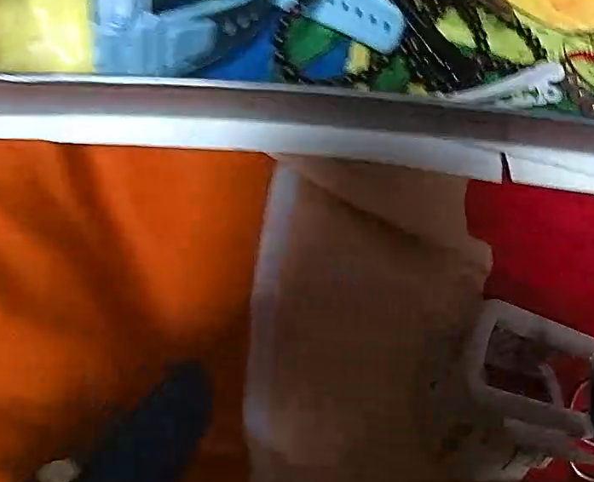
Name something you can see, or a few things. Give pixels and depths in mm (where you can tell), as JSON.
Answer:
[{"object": "clear hair clip", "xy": [528, 397]}, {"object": "light-blue watch", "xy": [187, 1]}, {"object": "shallow white tray", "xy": [358, 111], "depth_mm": 161}]

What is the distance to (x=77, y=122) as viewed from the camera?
0.536ft

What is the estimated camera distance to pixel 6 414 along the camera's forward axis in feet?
0.38

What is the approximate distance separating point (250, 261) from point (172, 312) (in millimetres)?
30

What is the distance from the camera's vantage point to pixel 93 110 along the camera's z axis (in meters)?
0.16

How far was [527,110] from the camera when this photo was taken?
0.493 ft

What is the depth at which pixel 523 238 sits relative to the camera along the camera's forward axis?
0.609 ft

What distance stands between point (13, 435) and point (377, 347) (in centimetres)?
11.3

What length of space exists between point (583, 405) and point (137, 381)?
0.15 m

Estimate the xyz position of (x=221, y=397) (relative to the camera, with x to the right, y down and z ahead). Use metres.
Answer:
(-0.024, 0.047, 0.153)

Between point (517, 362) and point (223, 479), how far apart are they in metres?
0.10

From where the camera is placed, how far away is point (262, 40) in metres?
0.17

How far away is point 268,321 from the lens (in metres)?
0.16

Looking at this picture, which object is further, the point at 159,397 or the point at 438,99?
the point at 438,99

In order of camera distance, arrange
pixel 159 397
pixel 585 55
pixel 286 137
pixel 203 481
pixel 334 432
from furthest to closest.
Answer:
1. pixel 585 55
2. pixel 286 137
3. pixel 334 432
4. pixel 203 481
5. pixel 159 397

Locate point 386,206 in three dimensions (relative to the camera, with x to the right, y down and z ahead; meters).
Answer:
(0.031, -0.012, 0.177)

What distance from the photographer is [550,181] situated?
0.641ft

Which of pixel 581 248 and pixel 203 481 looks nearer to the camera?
pixel 203 481
